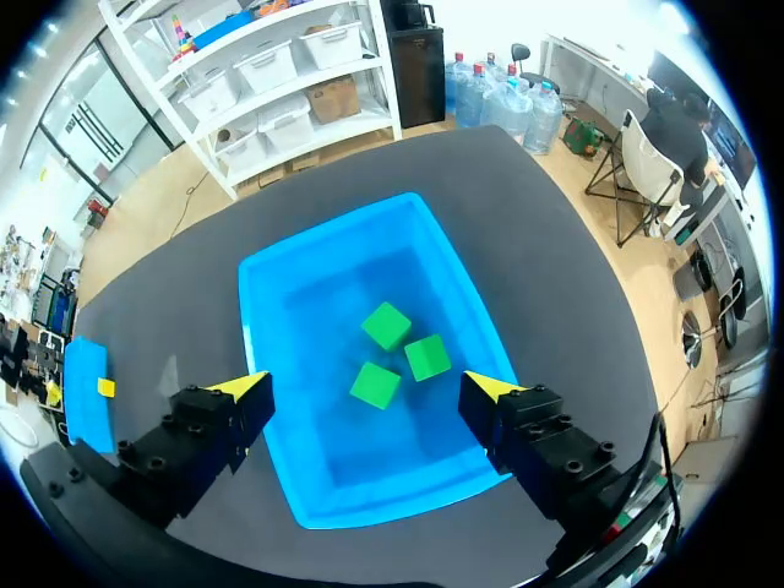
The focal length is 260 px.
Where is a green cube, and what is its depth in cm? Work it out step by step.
Pixel: (429, 360)
Edge pixels: (409, 364), (445, 351)
Size in the image = sqrt((445 - 409)**2 + (364 - 351)**2) = 38 px
Physical size ~ 2.9 cm
Distance = focal length * physical size / size in the image = 260 * 2.9 / 38 = 19.8 cm
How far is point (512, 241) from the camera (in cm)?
25.3
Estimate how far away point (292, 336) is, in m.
0.246
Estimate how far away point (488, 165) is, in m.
0.301
